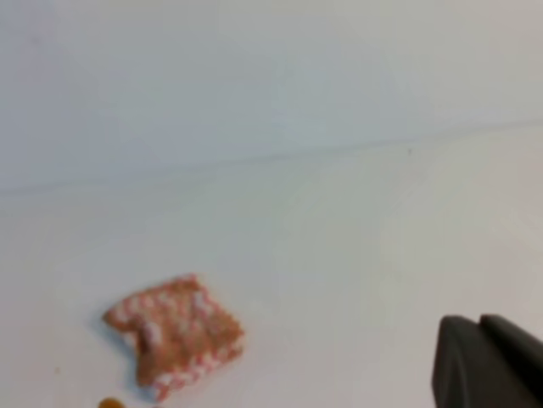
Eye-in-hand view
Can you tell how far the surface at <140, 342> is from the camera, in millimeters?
455
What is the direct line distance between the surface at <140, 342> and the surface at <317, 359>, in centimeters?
15.5
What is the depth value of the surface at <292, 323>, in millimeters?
479
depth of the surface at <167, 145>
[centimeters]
66.5
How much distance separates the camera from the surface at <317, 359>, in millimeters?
442
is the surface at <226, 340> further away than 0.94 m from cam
no
